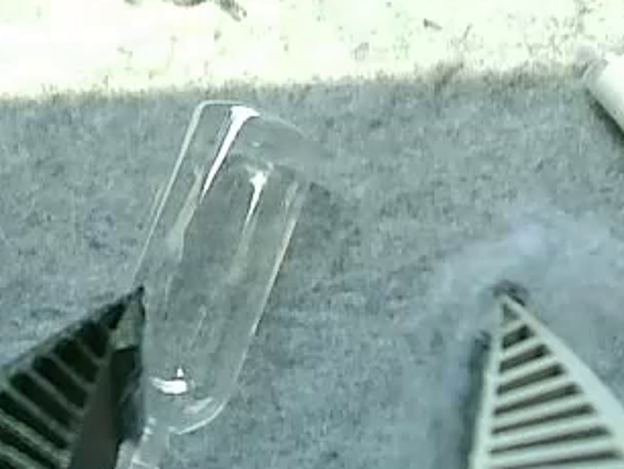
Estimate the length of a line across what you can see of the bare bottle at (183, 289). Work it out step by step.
True size ≈ 4.3 cm
Edge pixels: (138, 272), (260, 318)
Size in pixels = √((260 − 138)² + (318 − 272)²) = 130 px
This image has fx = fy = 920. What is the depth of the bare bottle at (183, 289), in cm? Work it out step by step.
Depth = focal length × true size ÷ size in pixels = 920 × 4.3 ÷ 130 = 30.4 cm
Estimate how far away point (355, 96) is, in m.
0.307
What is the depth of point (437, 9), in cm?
31.3
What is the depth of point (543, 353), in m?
0.110
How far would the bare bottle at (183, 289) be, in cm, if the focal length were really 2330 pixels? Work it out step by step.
Depth = focal length × true size ÷ size in pixels = 2330 × 4.3 ÷ 130 = 77.1 cm
